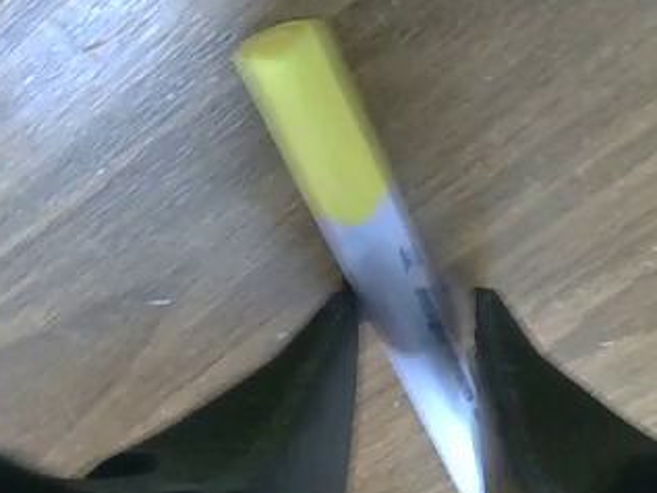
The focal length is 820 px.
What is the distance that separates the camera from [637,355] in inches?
6.43

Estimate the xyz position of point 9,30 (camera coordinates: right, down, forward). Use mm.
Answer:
(-45, -31, 120)

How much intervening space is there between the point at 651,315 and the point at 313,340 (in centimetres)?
7.7

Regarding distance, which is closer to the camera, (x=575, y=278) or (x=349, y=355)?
(x=349, y=355)

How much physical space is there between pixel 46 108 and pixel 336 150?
4.4cm

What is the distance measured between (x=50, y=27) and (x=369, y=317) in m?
0.07

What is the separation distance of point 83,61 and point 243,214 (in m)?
0.04

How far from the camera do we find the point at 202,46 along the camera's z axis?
12.2cm

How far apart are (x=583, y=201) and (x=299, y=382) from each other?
0.07 metres

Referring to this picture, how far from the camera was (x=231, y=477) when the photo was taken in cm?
7.0

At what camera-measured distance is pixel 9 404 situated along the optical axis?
0.17 m

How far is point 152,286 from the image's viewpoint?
5.93 inches

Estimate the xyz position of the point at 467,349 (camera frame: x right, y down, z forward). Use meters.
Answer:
(0.028, 0.020, 0.160)

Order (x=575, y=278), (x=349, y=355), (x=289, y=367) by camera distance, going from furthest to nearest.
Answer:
(x=575, y=278) → (x=349, y=355) → (x=289, y=367)

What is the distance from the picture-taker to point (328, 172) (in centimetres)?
12.5

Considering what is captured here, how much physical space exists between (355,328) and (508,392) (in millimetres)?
46

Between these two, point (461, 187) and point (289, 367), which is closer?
point (289, 367)

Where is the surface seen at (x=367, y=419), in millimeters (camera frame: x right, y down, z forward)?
(9, 36, 174)

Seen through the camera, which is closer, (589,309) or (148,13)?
(148,13)

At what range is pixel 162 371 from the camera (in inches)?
6.45

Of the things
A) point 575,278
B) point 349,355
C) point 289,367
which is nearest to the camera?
point 289,367

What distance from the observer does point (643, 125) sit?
130 mm

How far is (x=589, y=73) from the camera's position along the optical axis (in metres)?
0.12
